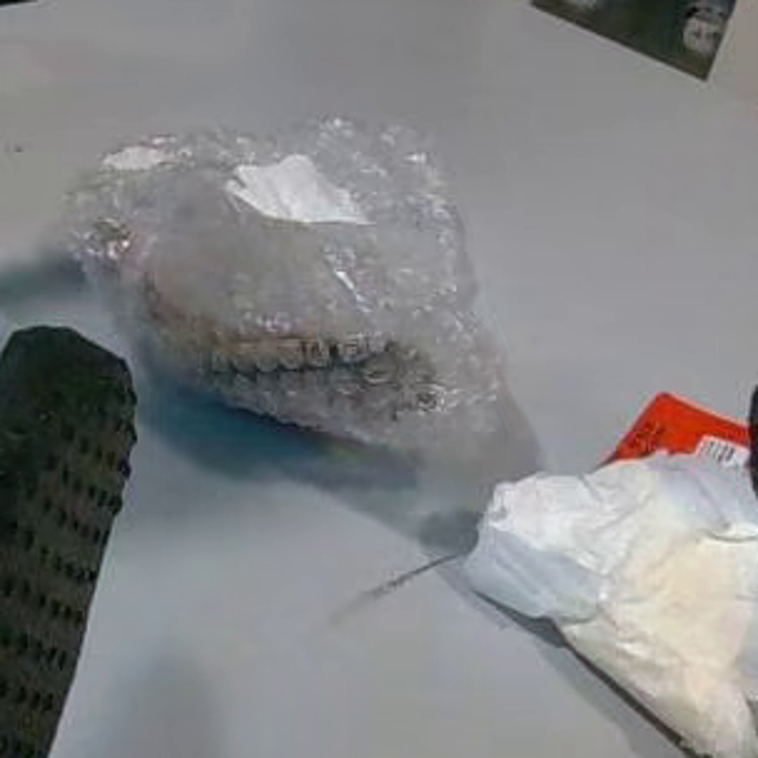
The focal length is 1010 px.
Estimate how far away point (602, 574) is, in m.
0.199
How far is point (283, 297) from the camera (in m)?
0.227
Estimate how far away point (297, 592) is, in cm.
20.7
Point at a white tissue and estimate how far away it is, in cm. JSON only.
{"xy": [652, 559], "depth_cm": 19.8}
